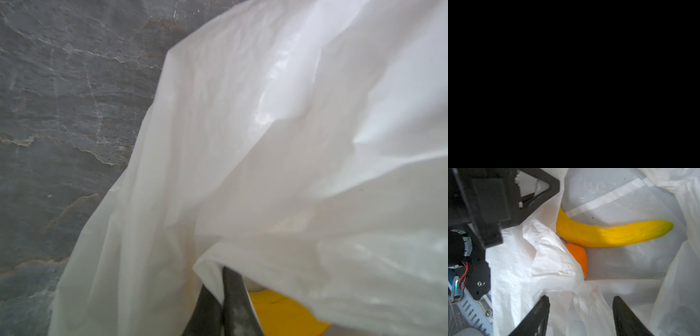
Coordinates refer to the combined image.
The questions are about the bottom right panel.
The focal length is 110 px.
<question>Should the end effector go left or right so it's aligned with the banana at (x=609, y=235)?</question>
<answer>Right</answer>
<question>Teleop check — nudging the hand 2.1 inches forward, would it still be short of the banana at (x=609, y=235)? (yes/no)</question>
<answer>Yes</answer>
